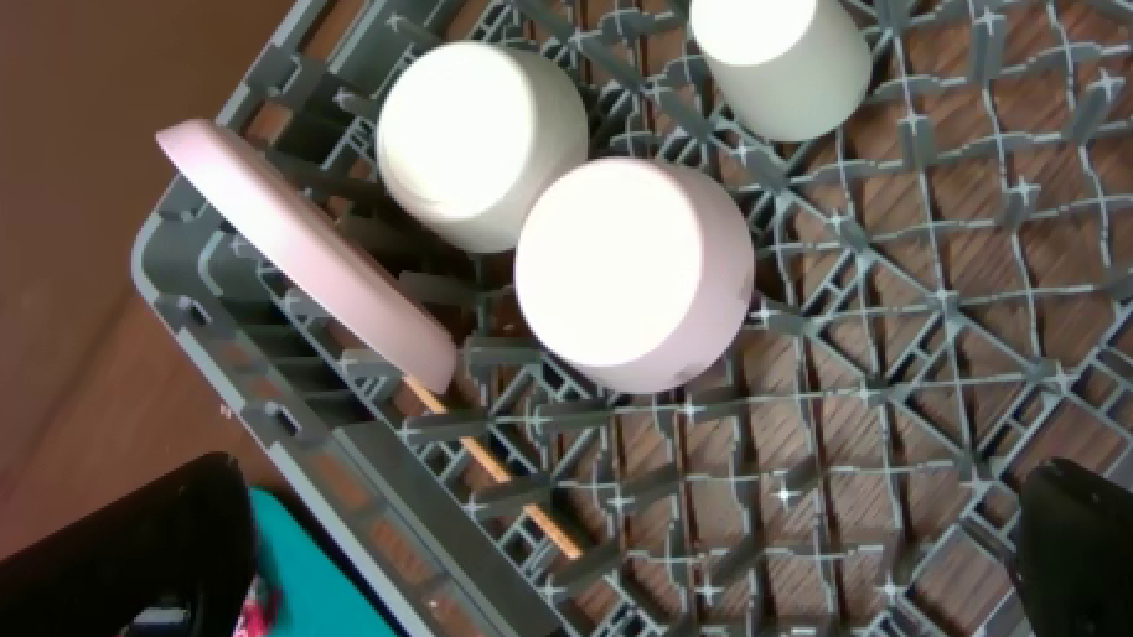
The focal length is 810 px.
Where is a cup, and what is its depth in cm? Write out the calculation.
Pixel: (779, 38)
Opposite edges: (717, 83), (839, 2)
Size in the image = sqrt((839 - 717)^2 + (83 - 2)^2) = 146 px
True size ≈ 6.3 cm
Distance = focal length * true size / size in the image = 810 * 6.3 / 146 = 35.0 cm
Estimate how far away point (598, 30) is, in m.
0.477
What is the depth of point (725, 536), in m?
0.414
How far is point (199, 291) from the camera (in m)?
0.486
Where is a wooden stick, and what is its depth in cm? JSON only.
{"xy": [482, 454], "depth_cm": 45.6}
